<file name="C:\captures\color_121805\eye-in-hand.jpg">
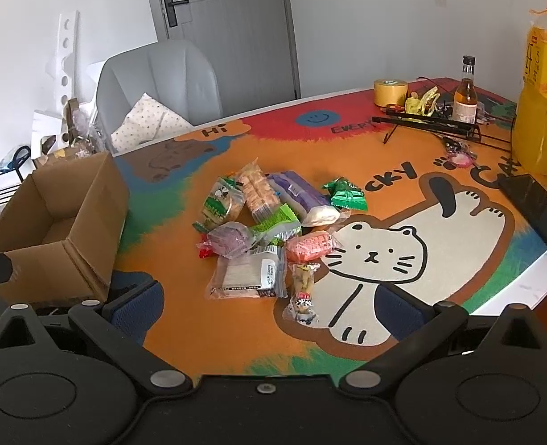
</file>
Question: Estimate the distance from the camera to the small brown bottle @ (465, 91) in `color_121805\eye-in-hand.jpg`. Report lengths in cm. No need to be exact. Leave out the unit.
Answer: 55

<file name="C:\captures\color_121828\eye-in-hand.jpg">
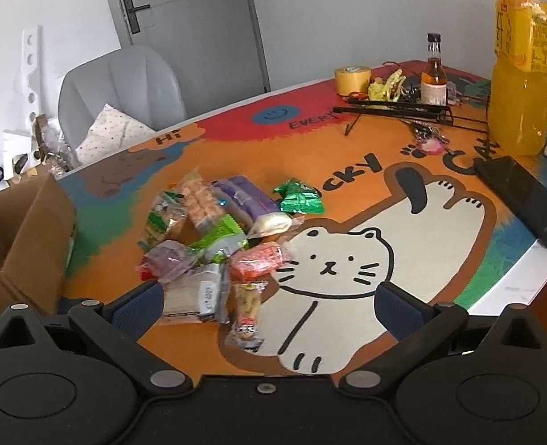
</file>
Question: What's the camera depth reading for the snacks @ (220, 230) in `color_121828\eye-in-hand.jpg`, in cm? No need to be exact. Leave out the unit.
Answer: 33

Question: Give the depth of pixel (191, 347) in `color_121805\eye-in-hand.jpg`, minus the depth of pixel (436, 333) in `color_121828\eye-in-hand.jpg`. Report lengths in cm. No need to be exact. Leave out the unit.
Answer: 22

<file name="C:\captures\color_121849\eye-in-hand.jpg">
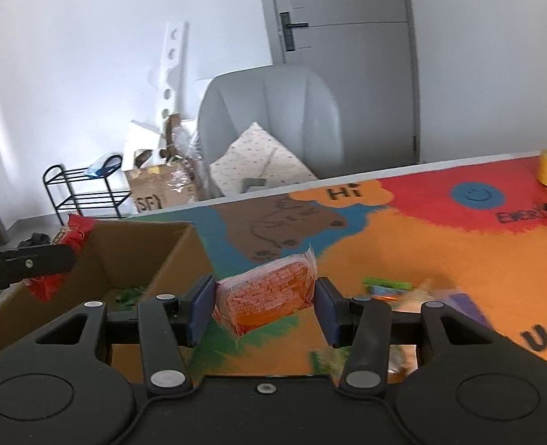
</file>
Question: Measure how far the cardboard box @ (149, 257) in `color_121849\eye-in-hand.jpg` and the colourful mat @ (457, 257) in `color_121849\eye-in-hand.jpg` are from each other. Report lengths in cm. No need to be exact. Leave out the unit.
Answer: 35

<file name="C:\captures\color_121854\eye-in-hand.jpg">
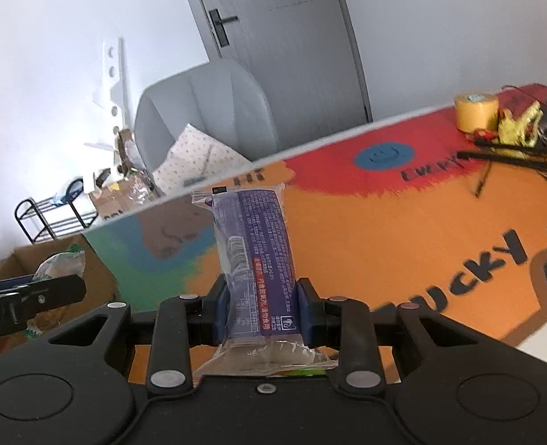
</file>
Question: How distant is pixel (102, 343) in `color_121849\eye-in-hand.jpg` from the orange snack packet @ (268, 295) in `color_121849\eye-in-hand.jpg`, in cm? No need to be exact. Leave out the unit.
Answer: 7

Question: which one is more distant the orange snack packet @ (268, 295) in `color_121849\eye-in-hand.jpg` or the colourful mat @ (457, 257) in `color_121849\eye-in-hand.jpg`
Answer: colourful mat

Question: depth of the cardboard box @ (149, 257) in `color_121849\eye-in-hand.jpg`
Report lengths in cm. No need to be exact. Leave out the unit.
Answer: 34

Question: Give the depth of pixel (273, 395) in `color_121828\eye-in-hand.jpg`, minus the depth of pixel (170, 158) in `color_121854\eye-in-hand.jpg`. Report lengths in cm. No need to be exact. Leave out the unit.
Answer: -100

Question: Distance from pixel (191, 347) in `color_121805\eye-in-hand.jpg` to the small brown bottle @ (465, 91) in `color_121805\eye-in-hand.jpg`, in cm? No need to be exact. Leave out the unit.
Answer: 64

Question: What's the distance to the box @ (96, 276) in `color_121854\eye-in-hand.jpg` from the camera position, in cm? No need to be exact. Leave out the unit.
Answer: 32

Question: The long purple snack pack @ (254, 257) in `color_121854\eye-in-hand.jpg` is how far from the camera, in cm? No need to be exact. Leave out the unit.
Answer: 14

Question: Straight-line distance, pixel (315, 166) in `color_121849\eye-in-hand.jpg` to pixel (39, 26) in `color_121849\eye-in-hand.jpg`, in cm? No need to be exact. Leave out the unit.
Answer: 206

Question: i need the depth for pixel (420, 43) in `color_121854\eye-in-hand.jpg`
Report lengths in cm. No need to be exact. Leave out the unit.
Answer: 113

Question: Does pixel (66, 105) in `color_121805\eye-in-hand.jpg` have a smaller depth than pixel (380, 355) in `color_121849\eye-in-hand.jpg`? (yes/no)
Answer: no

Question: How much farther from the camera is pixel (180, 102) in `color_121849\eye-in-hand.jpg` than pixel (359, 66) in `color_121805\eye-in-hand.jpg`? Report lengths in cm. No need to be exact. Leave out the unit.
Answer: 38

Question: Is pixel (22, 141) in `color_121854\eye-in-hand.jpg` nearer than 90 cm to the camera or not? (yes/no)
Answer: no

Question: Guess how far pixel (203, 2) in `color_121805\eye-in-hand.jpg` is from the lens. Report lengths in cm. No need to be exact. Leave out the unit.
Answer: 169

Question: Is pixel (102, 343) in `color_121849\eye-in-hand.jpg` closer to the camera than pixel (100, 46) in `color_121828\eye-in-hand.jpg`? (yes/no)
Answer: yes

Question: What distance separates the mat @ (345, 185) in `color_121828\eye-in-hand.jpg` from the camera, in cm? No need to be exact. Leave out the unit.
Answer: 42

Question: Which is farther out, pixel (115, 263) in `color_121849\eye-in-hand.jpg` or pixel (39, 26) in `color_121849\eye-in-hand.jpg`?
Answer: pixel (39, 26) in `color_121849\eye-in-hand.jpg`

